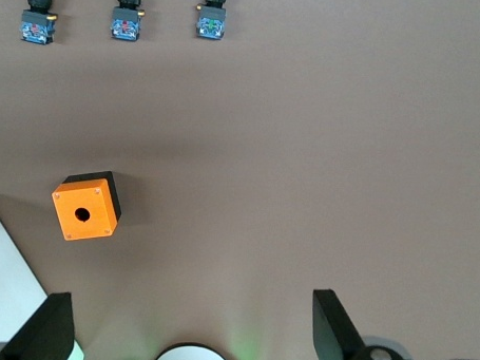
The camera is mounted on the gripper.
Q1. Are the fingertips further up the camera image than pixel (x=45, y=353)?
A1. Yes.

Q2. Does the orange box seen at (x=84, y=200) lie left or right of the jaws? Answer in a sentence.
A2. Aligning the TCP with the orange box requires a shift to the left.

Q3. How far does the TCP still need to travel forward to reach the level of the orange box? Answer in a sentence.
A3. To be level with the orange box, the gripper must still advance 406 millimeters.

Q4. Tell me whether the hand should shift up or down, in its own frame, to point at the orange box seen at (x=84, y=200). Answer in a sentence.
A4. In the gripper's own frame, pointing straight at the orange box seen at (x=84, y=200) requires the gripper to move down.

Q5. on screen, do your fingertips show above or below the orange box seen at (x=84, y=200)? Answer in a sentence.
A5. The fingertips appear below the orange box seen at (x=84, y=200) in the photo.

